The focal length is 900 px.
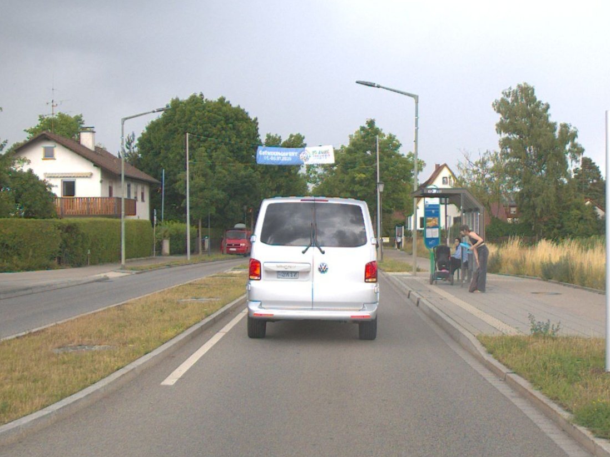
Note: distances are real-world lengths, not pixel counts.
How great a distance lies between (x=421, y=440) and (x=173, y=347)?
16.7ft

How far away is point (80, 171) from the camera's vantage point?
65.6 metres

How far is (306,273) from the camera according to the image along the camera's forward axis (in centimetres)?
1186

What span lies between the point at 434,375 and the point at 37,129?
75.8 metres

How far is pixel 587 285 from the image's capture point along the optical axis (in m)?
24.8

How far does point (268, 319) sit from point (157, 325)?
114 inches

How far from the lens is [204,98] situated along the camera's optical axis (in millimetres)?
79975

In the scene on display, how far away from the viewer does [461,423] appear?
7143mm

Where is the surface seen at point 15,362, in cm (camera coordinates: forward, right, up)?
(1001, -317, -140)

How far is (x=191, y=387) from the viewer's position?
350 inches

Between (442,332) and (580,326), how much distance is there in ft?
6.95

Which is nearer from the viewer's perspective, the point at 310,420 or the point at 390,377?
the point at 310,420

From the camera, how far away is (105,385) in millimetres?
8473

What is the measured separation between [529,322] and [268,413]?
7.74m

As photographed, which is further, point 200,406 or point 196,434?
point 200,406

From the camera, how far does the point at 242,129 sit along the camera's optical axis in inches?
3110

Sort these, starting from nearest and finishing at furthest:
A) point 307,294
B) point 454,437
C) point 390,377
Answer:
1. point 454,437
2. point 390,377
3. point 307,294

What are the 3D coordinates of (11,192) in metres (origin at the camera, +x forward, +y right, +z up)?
(49.79, -15.99, 1.87)

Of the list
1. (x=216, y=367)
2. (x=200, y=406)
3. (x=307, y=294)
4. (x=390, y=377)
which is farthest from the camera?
(x=307, y=294)

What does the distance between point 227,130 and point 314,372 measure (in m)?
69.5

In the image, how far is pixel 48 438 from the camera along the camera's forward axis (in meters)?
6.64

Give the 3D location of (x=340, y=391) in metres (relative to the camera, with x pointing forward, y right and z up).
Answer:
(8.58, 0.34, -1.49)

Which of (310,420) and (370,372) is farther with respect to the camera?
(370,372)
